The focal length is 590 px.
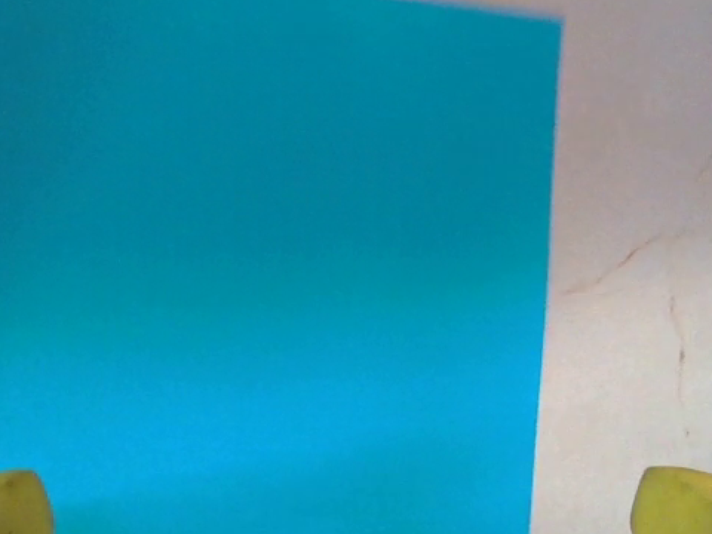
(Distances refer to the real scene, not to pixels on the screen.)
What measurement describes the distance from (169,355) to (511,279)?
3.46 inches

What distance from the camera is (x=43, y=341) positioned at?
0.12 metres

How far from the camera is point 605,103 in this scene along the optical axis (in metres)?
0.16

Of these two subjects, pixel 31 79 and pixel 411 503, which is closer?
pixel 31 79

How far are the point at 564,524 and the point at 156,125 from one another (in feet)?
0.49

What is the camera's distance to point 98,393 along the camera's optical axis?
128 mm

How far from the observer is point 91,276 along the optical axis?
0.13 m

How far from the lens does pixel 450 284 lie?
150mm

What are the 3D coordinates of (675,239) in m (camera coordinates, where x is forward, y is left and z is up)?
(0.168, -0.090, 0.008)

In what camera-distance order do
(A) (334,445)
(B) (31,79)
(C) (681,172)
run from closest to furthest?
1. (B) (31,79)
2. (A) (334,445)
3. (C) (681,172)

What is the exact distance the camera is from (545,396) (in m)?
0.16

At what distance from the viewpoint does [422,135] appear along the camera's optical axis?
0.15m

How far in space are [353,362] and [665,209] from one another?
0.10 m

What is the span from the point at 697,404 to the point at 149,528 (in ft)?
0.51

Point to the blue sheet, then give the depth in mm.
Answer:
[211, 269], 134 mm

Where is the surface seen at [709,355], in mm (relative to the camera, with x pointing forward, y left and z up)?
(173, -103, -26)

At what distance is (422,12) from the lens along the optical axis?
0.475 feet

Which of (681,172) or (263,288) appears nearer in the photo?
(263,288)
